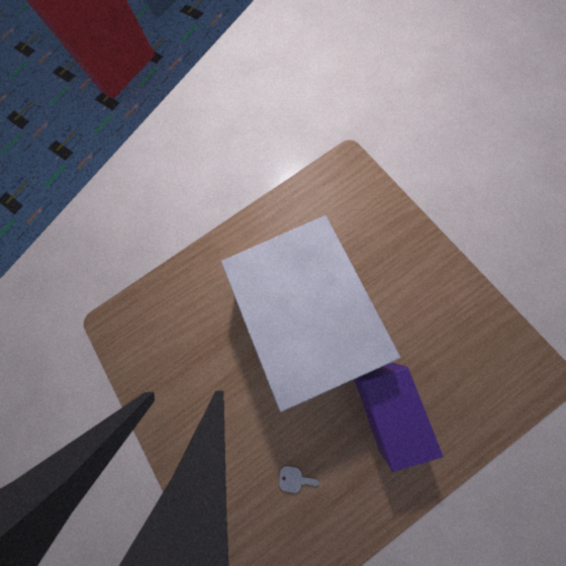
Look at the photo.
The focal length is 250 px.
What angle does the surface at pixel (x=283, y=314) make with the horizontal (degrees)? 0
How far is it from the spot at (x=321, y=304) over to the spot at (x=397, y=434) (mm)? 137
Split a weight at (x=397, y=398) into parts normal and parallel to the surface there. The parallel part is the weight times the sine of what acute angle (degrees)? 0
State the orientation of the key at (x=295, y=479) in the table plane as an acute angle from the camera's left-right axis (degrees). 6
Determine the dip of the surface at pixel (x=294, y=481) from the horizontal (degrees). 0
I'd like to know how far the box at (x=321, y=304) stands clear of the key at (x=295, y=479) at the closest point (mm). 71
